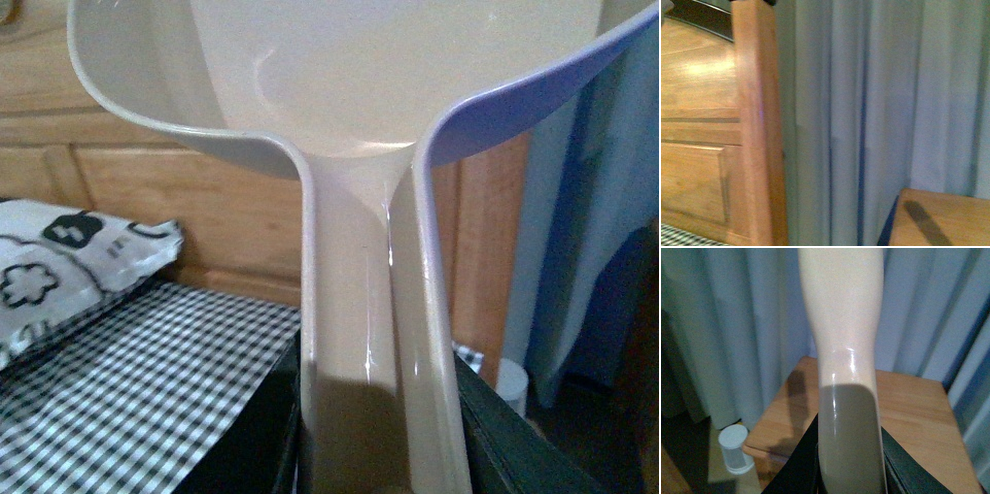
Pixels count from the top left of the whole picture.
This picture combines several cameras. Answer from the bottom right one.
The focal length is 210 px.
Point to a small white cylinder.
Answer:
[735, 447]

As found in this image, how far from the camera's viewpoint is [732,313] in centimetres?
61.3

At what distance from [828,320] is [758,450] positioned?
1.369 feet

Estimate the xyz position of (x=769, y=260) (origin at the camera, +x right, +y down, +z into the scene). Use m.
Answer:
(-0.140, -0.287, 0.515)

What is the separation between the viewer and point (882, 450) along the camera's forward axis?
73mm

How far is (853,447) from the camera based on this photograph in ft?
0.218

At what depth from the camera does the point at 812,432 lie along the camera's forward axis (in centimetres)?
8.3

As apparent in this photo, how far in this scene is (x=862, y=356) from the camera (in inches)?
3.07

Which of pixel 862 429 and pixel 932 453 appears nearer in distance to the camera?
pixel 862 429

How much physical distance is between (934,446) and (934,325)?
0.327 m

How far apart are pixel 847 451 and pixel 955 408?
0.678 meters

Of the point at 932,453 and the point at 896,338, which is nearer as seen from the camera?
the point at 932,453

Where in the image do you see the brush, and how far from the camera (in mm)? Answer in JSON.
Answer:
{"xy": [844, 325], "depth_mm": 80}

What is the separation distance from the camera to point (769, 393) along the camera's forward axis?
0.728 metres

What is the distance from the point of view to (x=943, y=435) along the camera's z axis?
47.6cm

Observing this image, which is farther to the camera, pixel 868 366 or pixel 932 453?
pixel 932 453

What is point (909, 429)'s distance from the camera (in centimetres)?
48.4

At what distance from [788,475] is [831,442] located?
17 mm

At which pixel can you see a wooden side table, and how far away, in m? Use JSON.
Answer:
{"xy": [908, 407], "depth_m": 0.545}

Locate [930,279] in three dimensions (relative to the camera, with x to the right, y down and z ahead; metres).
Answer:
(0.264, -0.236, 0.511)
